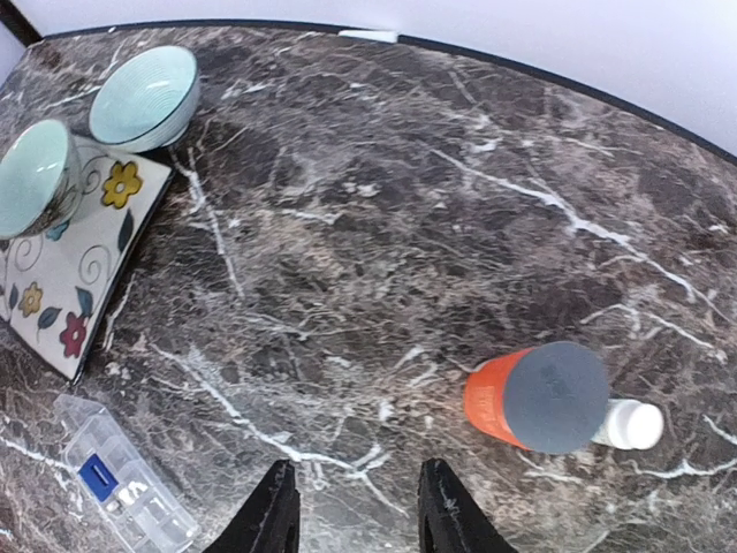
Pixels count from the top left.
| the orange bottle at (536, 400) depth value (metres) | 0.153 |
| range to the floral tile at (81, 271) (metres) | 0.295 |
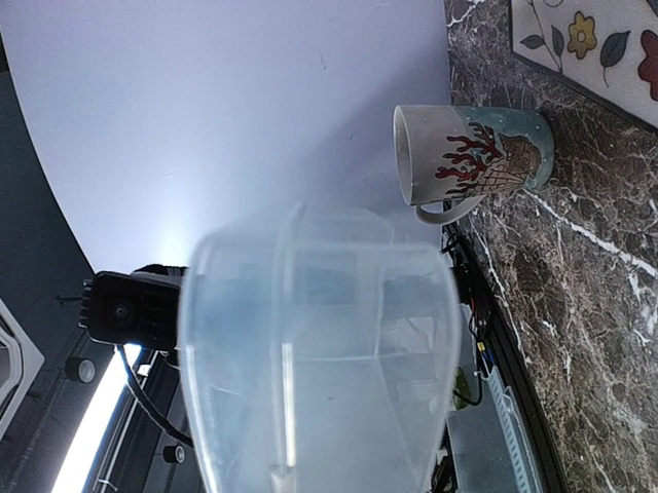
| pixel (540, 202) depth value (metres) | 0.300 |
| range to pixel (153, 387) (metres) | 0.718 |
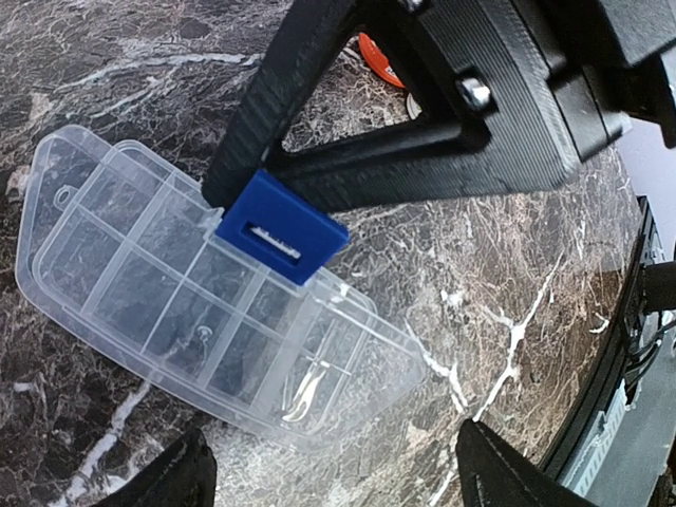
| the desk at (507, 275) depth value (metres) | 0.223 |
| range to pixel (363, 109) (metres) | 0.190 |
